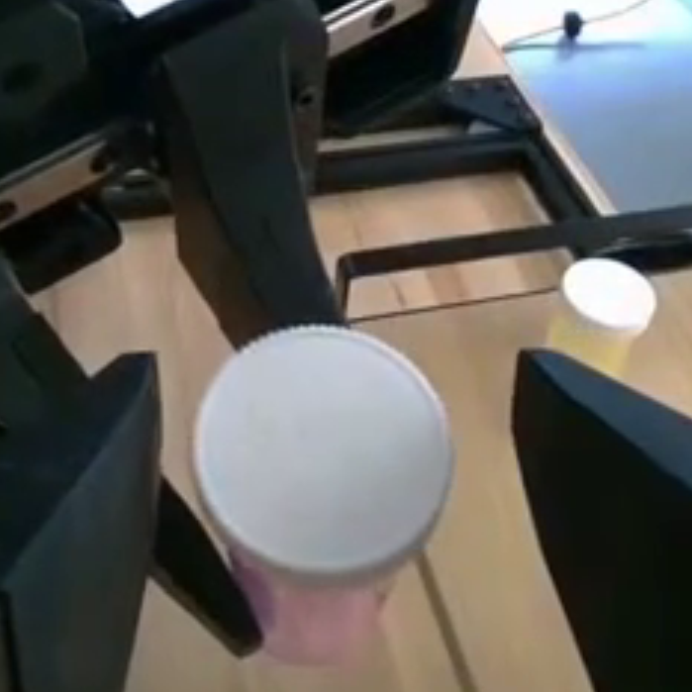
Prompt: What's the white cap seen at 319,441's width? [centimeters]
Response: 2.5

Prompt: If I'm looking through this camera, how far away is the white cap seen at 319,441? [centimeters]
Response: 9.3

